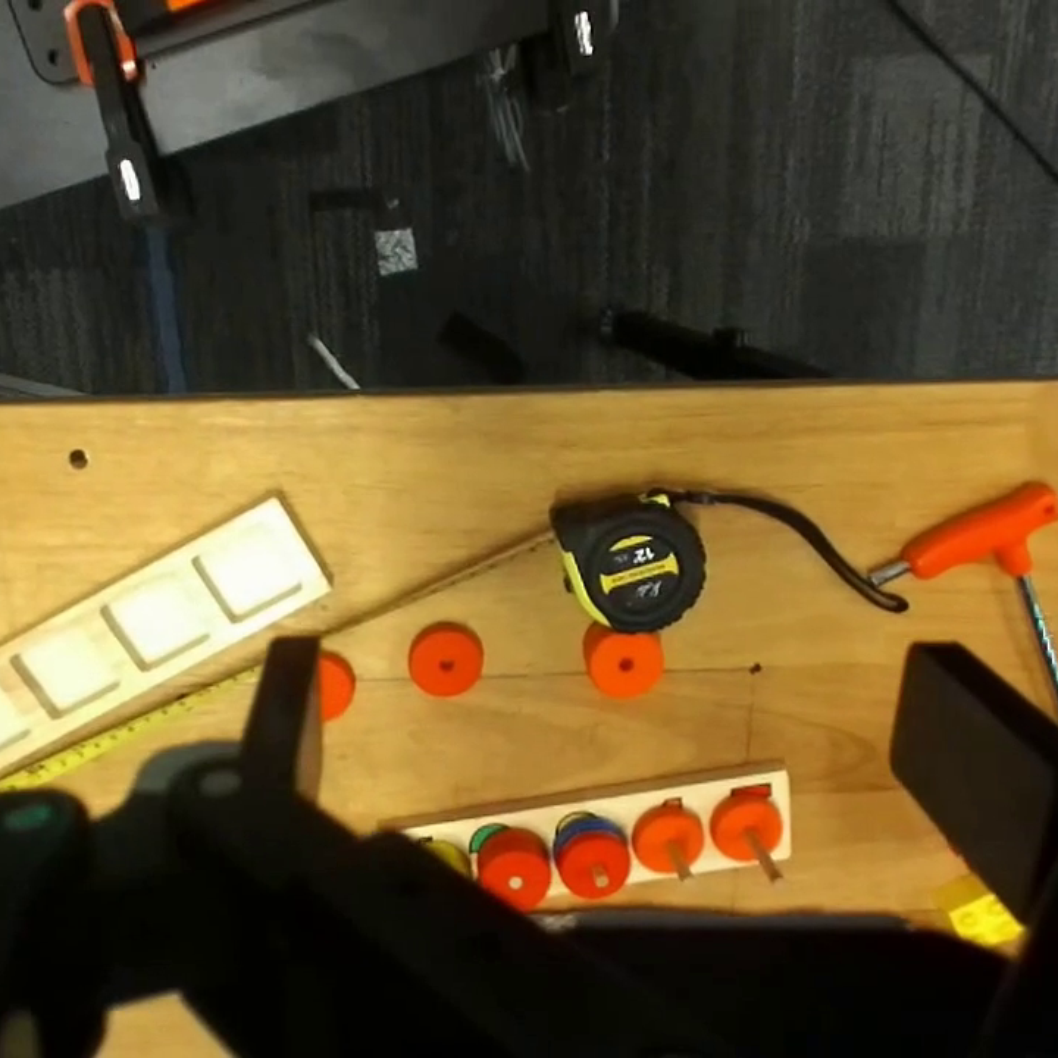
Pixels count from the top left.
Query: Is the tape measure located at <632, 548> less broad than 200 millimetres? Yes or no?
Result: yes
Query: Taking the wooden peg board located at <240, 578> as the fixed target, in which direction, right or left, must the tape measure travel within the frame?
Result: left
